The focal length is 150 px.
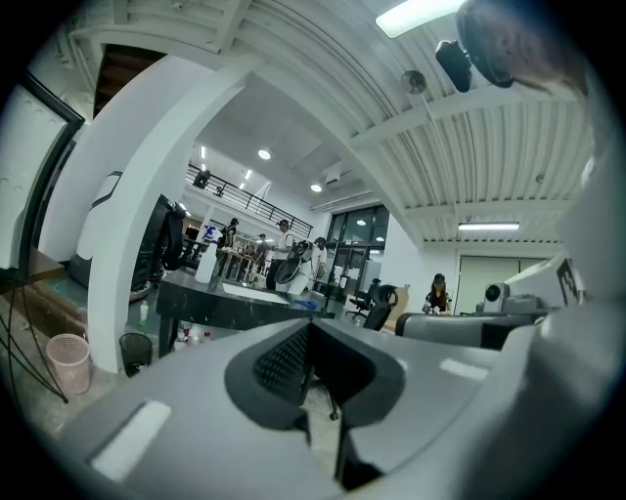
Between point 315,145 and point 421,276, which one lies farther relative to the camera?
point 315,145

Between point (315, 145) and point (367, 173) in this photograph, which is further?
point (315, 145)

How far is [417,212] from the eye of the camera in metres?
2.49

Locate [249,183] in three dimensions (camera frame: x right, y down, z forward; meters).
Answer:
(-2.975, -3.157, 6.397)

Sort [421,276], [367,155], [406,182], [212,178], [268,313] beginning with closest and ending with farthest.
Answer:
1. [268,313]
2. [367,155]
3. [406,182]
4. [421,276]
5. [212,178]

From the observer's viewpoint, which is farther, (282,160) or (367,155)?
(282,160)

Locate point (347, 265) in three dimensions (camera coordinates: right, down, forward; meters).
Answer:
(1.463, 0.669, 5.992)

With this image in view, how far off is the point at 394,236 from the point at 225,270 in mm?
4931

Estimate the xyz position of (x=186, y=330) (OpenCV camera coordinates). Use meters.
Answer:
(-0.844, 0.549, 0.736)

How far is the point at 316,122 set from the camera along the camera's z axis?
50.68 inches

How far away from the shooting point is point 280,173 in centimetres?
630.8

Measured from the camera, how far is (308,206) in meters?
7.66

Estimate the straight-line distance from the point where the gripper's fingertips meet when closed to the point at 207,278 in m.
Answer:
0.76

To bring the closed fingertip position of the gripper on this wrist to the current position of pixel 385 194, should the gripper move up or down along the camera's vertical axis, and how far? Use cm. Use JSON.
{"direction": "up", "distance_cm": 92.4}

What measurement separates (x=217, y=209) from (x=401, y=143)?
20.187ft

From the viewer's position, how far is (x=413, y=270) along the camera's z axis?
385.1 cm

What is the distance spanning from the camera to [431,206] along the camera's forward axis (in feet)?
7.42

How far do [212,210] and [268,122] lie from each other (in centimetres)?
387.3

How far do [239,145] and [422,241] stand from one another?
7691 mm

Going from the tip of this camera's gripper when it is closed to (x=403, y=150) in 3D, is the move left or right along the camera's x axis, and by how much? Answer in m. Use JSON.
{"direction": "right", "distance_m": 1.150}

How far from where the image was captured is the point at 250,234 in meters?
5.89

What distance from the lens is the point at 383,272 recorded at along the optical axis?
14.681 ft

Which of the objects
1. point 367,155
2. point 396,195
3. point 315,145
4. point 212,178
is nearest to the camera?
point 367,155

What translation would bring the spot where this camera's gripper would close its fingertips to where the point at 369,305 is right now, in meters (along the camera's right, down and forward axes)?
(1.411, 1.353, 3.313)

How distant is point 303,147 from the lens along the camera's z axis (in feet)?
16.34

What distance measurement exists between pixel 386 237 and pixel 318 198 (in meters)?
4.14

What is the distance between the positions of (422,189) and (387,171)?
69.8 centimetres
